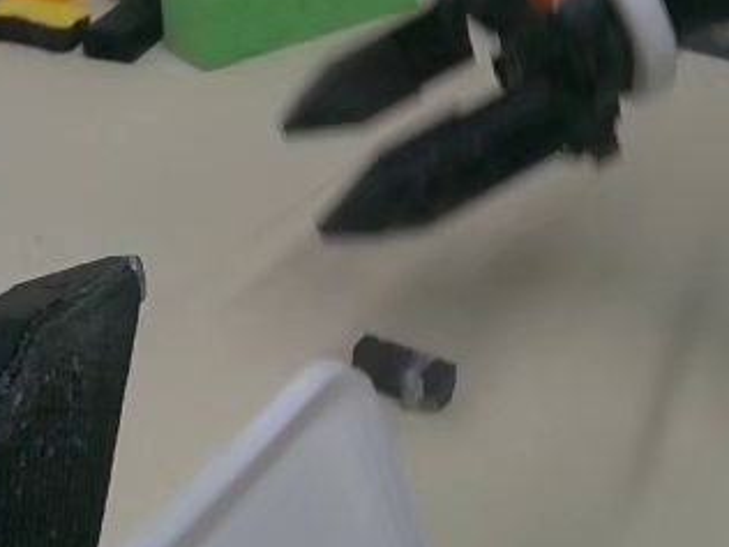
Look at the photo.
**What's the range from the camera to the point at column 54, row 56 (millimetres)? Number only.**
604

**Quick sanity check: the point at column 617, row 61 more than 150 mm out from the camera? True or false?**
true

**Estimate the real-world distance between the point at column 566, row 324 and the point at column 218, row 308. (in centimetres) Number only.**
14.3

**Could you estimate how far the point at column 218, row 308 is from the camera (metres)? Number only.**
0.380

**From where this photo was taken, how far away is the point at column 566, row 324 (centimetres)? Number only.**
37.1

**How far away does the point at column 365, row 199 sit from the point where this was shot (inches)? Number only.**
10.4

